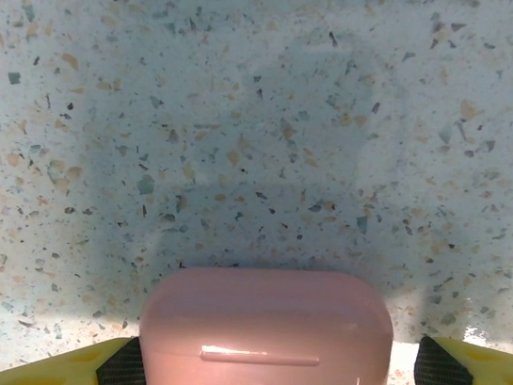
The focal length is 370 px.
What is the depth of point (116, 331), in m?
0.105
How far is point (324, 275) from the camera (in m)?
0.089
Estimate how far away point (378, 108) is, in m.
0.083
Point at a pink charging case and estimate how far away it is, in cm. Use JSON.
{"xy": [266, 347], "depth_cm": 8.1}
